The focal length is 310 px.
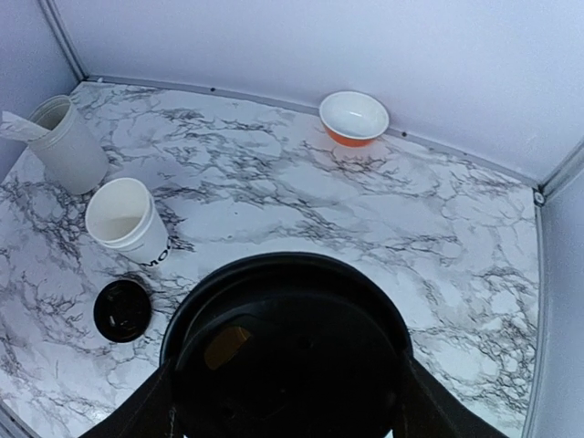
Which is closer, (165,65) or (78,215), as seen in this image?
(78,215)

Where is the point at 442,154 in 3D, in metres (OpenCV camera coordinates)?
(0.293, -0.115, 0.530)

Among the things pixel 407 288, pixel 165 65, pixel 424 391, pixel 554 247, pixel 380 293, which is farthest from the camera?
pixel 165 65

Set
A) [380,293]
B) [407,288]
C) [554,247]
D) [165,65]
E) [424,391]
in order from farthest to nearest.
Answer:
[165,65]
[554,247]
[407,288]
[380,293]
[424,391]

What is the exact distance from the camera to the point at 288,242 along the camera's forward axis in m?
0.450

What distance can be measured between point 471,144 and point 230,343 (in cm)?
60.6

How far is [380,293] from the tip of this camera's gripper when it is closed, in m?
0.041

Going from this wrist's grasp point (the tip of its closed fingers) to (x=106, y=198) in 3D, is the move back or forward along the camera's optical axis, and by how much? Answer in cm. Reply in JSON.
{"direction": "forward", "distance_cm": 25.6}

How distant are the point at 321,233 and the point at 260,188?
0.121 metres

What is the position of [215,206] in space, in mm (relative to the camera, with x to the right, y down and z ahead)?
(-107, -15, 481)

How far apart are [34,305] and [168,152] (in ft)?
1.195

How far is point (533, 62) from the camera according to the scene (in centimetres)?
33.7

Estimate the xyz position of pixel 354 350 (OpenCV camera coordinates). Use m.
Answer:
(0.021, 0.040, 0.087)

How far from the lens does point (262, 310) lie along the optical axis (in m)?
0.087

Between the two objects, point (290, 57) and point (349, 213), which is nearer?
point (349, 213)

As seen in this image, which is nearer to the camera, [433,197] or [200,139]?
[433,197]

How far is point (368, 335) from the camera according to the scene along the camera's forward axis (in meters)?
0.087

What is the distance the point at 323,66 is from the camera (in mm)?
512

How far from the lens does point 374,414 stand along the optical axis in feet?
0.273

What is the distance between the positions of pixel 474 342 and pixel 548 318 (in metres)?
0.179

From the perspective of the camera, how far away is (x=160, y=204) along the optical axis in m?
0.485

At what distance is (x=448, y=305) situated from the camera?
15.66 inches

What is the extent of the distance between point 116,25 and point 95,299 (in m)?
0.574

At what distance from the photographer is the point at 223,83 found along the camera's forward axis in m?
0.623

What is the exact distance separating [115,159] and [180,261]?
0.862 feet

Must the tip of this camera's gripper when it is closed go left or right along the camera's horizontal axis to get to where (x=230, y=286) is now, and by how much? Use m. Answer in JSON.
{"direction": "left", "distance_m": 0.018}

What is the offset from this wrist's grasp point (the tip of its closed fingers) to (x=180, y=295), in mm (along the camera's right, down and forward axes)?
(-146, 57, 319)
